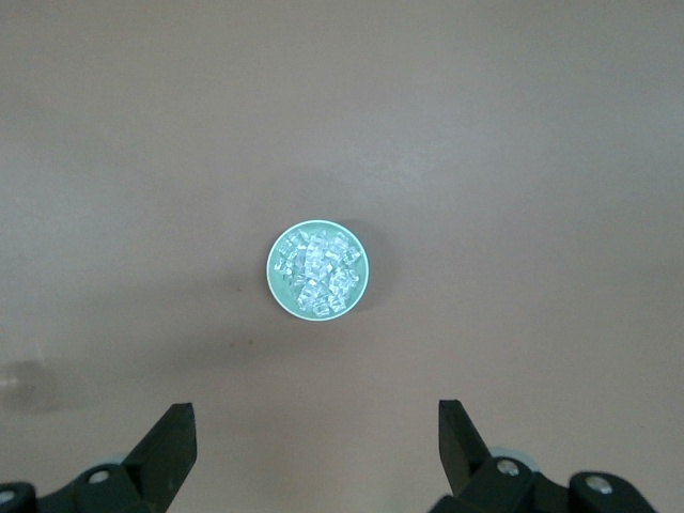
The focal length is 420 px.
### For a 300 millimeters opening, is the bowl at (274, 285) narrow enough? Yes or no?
Yes

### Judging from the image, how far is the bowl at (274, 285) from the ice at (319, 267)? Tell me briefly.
~65 millimeters

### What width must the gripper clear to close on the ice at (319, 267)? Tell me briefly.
Maybe 110 millimeters.

